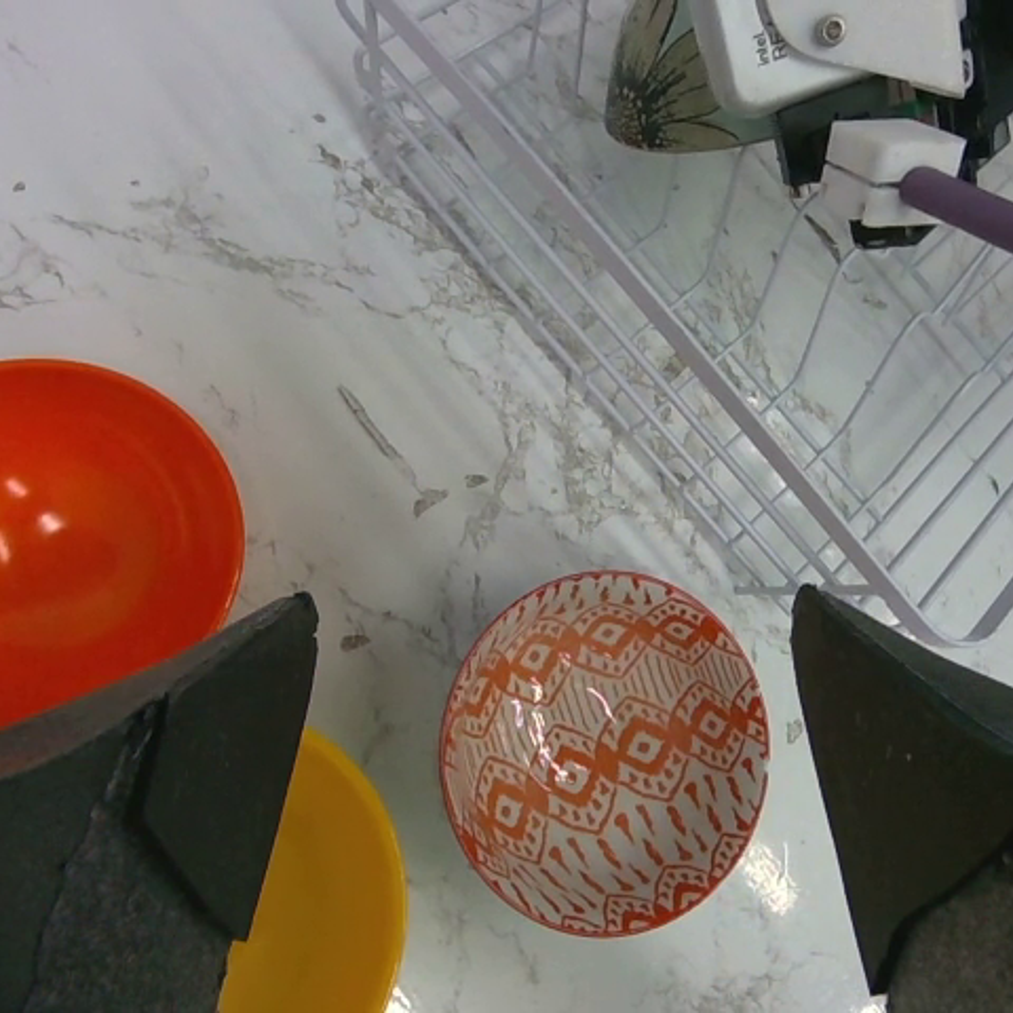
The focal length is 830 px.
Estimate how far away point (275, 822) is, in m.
0.129
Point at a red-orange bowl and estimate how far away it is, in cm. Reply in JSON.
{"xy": [58, 518], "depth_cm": 26.7}
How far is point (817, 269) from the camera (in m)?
0.410
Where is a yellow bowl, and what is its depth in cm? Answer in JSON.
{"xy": [321, 948], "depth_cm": 24.5}
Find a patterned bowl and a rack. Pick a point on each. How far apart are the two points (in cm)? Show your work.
Patterned bowl: at (606, 729), depth ≈ 32.2 cm
Rack: at (893, 427), depth ≈ 40.5 cm
Difference in the image plane ≈ 19.2 cm
Depth difference = 40.5 - 32.2 = 8.3 cm
Total distance = √(difference in the image plane² + depth difference²) = √(19.2² + 8.3²) = 20.9 cm
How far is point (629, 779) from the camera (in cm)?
31.7
